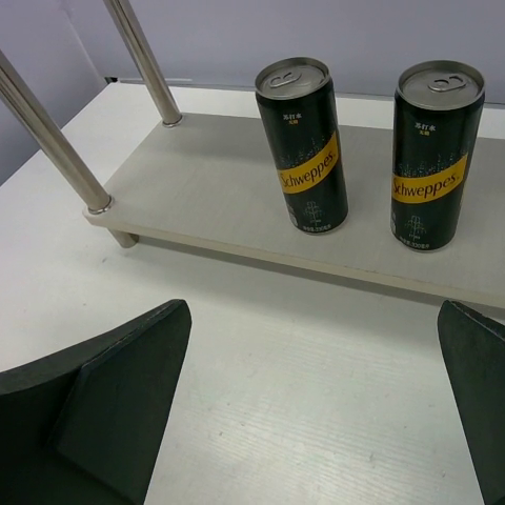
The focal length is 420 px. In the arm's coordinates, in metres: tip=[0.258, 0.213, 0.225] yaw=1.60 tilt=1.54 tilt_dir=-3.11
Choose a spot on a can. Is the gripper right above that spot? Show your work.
Can: at (440, 94)
Spot straight below the gripper: (359, 457)
Offset right in the image ≈ 0.077 m
Offset up in the image ≈ 0.160 m
Image right, in the arm's axes = (cos(yaw), sin(yaw)) = (cos(1.60), sin(1.60)) = (-0.029, 1.000)
Image up, in the arm's axes = (-sin(yaw), cos(yaw)) = (-1.000, -0.029)
Move = offset right * image right + offset up * image up = 0.077 * (-0.029, 1.000) + 0.160 * (-1.000, -0.029) = (-0.162, 0.072) m
New position = tip + move = (0.258, 0.213) + (-0.162, 0.072) = (0.096, 0.285) m
Length of the move = sqrt((-0.162)^2 + 0.072^2) = 0.177 m
Lined up (within 0.02 m)? 0.177 >= 0.02, so no
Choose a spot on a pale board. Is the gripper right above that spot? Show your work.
Pale board: at (197, 186)
Spot straight below the gripper: (359, 457)
Offset right in the image ≈ -0.155 m
Offset up in the image ≈ 0.264 m
Image right, in the arm's axes = (cos(yaw), sin(yaw)) = (cos(1.60), sin(1.60)) = (-0.029, 1.000)
Image up, in the arm's axes = (-sin(yaw), cos(yaw)) = (-1.000, -0.029)
Move = offset right * image right + offset up * image up = -0.155 * (-0.029, 1.000) + 0.264 * (-1.000, -0.029) = (-0.260, -0.163) m
New position = tip + move = (0.258, 0.213) + (-0.260, -0.163) = (-0.002, 0.050) m
Length of the move = sqrt((-0.260)^2 + (-0.163)^2) = 0.307 m
Lined up (within 0.02 m)? 0.307 >= 0.02, so no
